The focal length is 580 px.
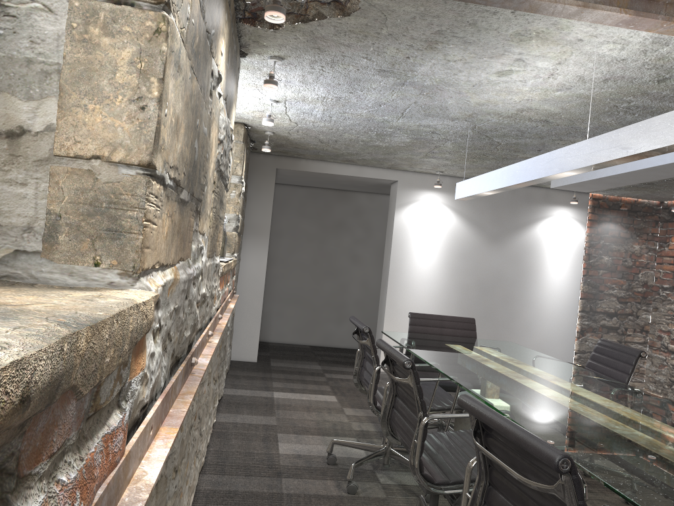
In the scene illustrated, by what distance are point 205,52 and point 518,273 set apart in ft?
17.8

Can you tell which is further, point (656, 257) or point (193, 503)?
point (656, 257)

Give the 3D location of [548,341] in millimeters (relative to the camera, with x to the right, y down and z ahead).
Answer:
(2334, 977, 6439)

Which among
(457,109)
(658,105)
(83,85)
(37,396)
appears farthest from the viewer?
(457,109)

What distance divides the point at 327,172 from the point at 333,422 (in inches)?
112

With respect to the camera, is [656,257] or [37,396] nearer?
[37,396]

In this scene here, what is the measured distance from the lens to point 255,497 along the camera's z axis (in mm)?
2748

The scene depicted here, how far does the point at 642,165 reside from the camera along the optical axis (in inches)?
166

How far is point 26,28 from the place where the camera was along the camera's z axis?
965 mm

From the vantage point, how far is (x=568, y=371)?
9.59 feet

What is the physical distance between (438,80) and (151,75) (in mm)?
2353

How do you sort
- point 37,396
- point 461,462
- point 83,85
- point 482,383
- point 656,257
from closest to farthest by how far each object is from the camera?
point 37,396 < point 83,85 < point 461,462 < point 482,383 < point 656,257

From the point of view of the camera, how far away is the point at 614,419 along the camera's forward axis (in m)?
2.00

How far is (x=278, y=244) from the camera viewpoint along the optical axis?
7.40m

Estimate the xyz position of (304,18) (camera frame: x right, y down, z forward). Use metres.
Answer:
(-0.14, -1.00, 2.49)

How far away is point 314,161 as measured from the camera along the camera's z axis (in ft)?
20.0

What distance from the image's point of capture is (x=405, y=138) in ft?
15.1

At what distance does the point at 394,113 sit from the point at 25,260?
3.18 metres

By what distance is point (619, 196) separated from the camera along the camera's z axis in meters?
5.93

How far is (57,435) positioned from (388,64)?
266 cm

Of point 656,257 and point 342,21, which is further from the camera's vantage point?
point 656,257

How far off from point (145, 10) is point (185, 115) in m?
0.32

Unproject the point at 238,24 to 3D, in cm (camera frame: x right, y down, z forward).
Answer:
(-44, -102, 260)
